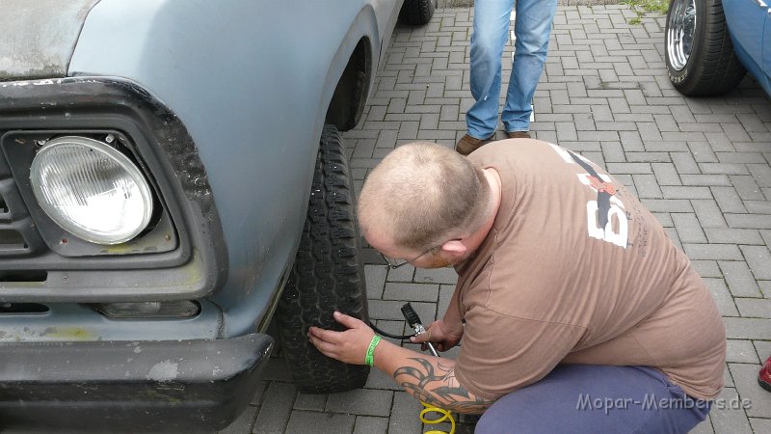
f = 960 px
closer to camera: the black wheel at (324, 276) or the tan t-shirt? Tell me briefly.
Answer:
The tan t-shirt is nearer the lens.
How long is the black wheel at (324, 276) from one end to the other? Tell me briefly.
Answer:
It measures roughly 0.57 meters.
Would you mind estimating how wide the headlight bezel at (84, 184) is? Tell me briefly.
Answer:
0.17 meters, roughly.
